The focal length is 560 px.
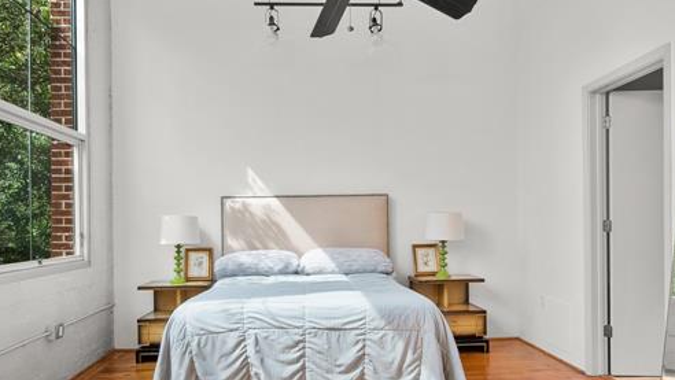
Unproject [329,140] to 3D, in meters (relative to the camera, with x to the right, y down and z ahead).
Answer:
(-0.06, -0.41, 4.92)

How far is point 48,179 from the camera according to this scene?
3.85 meters

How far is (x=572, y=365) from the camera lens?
3928mm

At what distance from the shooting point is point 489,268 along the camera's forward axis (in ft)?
16.0

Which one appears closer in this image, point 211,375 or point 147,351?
point 211,375

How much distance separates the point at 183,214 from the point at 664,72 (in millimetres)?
3591

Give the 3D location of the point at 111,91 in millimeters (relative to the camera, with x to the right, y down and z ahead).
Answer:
(-1918, -823, 4865)

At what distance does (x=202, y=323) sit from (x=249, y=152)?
2.28 m

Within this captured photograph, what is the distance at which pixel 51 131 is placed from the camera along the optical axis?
3822 mm

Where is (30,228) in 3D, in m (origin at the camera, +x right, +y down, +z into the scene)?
(-1.93, 0.25, 3.54)

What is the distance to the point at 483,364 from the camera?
4.08 metres

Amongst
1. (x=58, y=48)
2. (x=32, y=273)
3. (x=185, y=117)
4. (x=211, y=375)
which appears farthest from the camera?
(x=185, y=117)

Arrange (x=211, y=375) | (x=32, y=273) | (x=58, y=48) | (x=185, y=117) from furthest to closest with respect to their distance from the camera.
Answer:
(x=185, y=117), (x=58, y=48), (x=32, y=273), (x=211, y=375)

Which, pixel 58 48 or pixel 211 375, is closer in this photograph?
pixel 211 375

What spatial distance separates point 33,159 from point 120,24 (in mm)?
1771

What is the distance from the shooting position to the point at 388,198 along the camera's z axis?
4891 millimetres

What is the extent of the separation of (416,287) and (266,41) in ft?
8.00

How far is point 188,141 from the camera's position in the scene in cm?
486

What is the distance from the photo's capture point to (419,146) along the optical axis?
195 inches

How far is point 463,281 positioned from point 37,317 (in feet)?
10.1

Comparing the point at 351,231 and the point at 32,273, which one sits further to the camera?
the point at 351,231

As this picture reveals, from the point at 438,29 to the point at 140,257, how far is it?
324cm

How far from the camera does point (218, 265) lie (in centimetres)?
437
